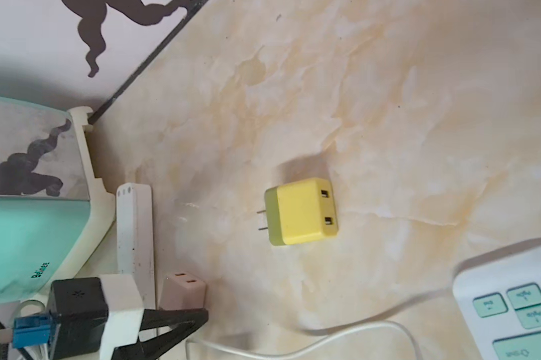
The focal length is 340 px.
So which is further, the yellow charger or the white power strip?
The white power strip.
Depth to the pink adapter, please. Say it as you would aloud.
Thirteen inches.
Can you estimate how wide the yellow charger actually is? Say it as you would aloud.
Two inches.
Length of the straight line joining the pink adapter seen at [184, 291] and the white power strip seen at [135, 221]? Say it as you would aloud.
Four inches.
